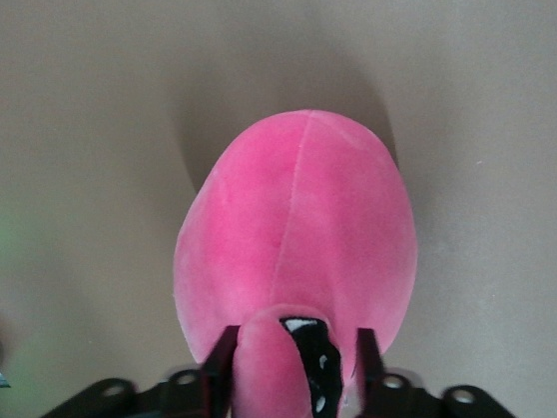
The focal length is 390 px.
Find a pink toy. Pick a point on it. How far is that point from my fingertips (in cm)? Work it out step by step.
Where the fingertips would meet: at (298, 364), depth ≈ 16.4 cm
Pink toy: at (295, 251), depth ≈ 16.0 cm
Forward = object depth − fingertip depth = 16.0 − 16.4 = -0.4 cm
Right of the fingertips ≈ -0.1 cm
Down from the fingertips ≈ -4.9 cm
Distance = √(forward² + right² + down²) = √((-0.4)² + (-0.1)² + (-4.9)²) = 4.9 cm
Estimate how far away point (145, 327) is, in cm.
37.4
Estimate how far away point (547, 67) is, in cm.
21.0
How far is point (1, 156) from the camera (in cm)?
30.8
